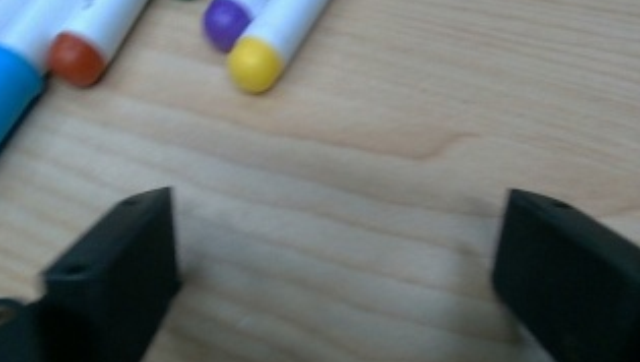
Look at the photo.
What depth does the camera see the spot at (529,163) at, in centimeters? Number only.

12.5

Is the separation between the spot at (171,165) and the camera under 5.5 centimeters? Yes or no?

no

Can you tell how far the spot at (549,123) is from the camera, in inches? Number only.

5.2

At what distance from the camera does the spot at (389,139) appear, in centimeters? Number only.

12.8

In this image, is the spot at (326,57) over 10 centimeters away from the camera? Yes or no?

yes

